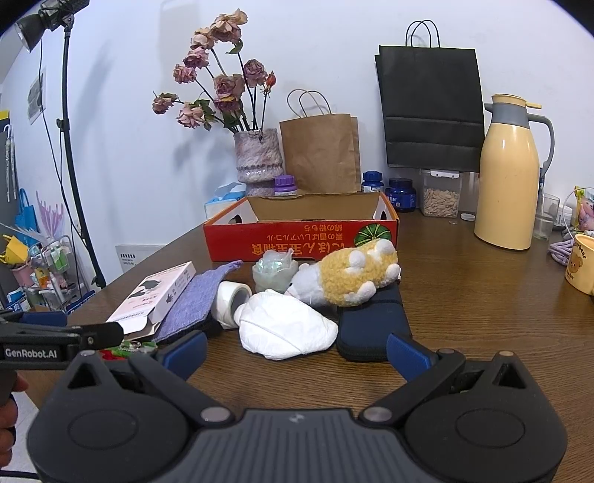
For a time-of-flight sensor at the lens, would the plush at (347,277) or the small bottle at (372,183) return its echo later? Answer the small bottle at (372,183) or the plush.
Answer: the small bottle
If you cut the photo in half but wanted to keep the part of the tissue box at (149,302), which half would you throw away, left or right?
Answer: right
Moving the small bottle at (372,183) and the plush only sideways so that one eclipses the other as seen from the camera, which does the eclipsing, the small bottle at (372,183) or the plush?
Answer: the plush
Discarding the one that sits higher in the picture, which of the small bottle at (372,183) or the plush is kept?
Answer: the plush
